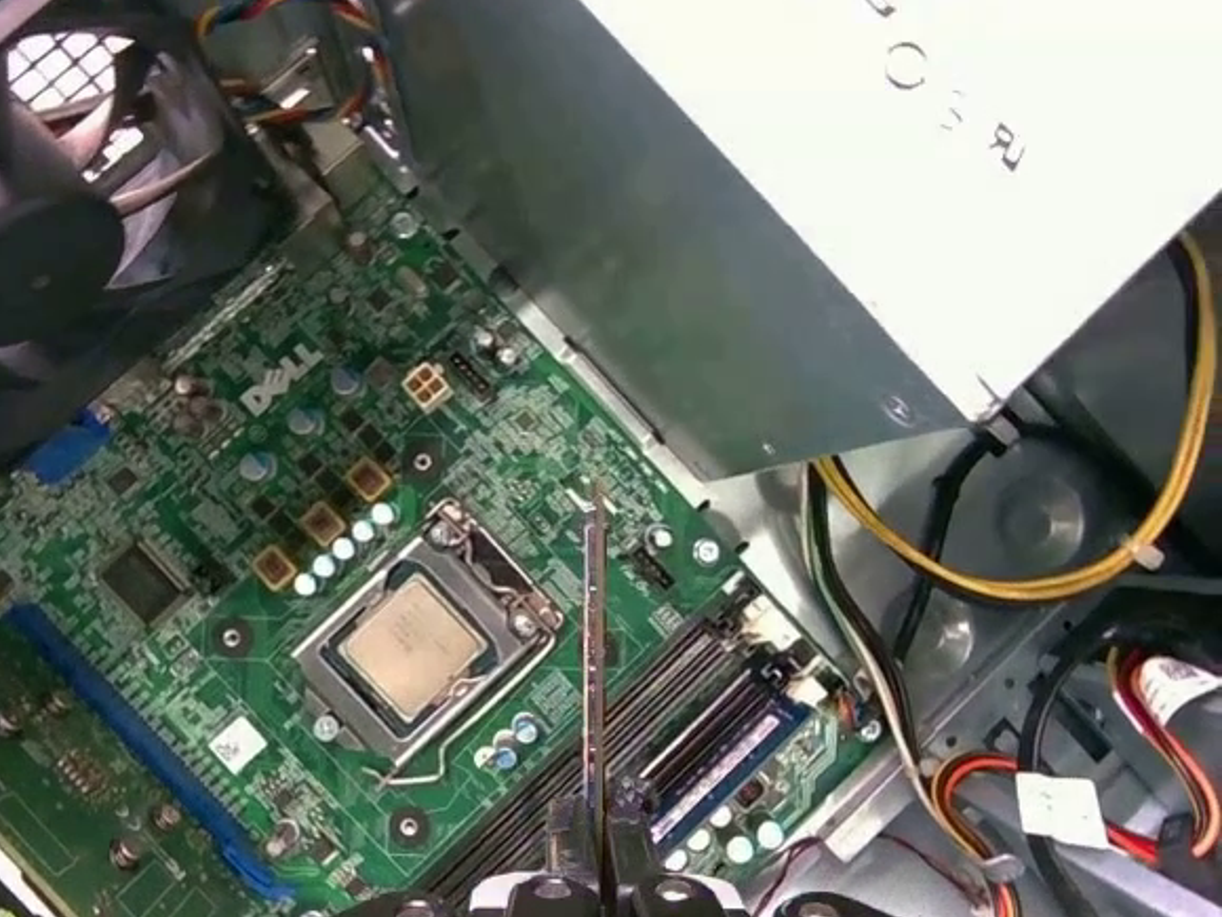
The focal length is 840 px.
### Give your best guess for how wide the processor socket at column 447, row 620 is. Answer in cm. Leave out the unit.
4.6

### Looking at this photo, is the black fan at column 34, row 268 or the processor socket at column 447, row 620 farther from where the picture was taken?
processor socket

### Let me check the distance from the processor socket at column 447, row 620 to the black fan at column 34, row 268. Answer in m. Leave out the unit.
0.136

